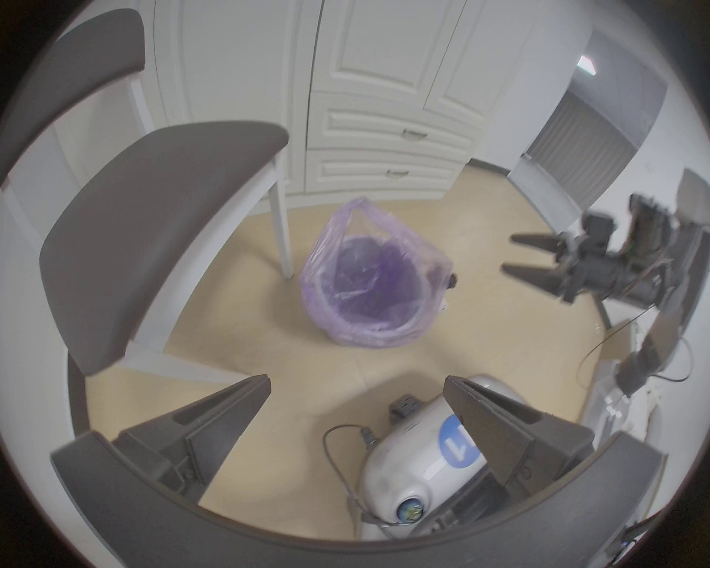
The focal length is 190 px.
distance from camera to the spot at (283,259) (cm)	51
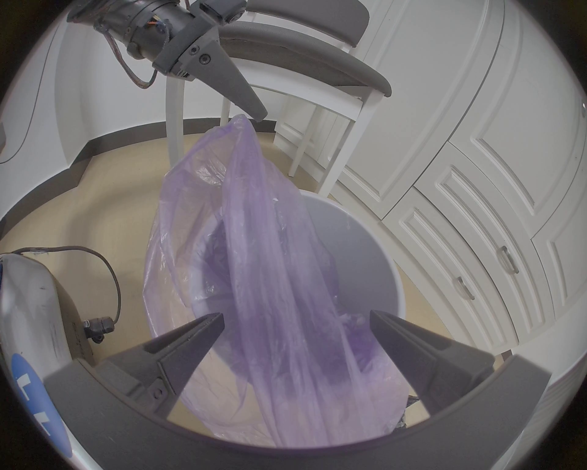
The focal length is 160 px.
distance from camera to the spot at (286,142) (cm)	83
